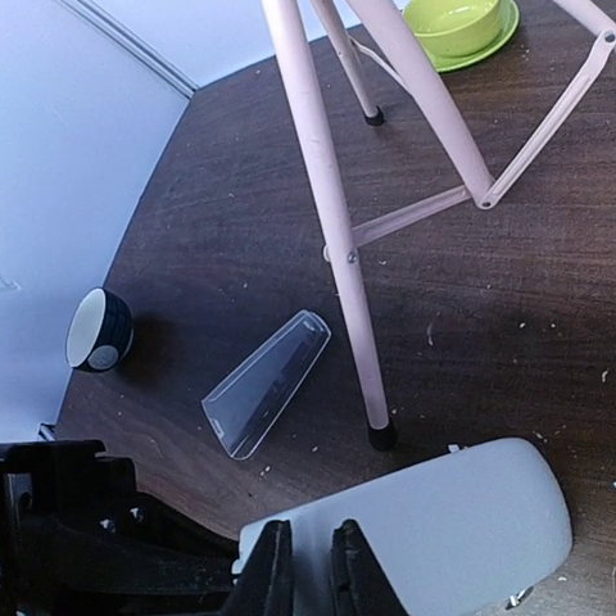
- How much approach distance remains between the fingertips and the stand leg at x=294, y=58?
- 10.9 cm
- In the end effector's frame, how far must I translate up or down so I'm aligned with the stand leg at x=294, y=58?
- 11.3 cm up
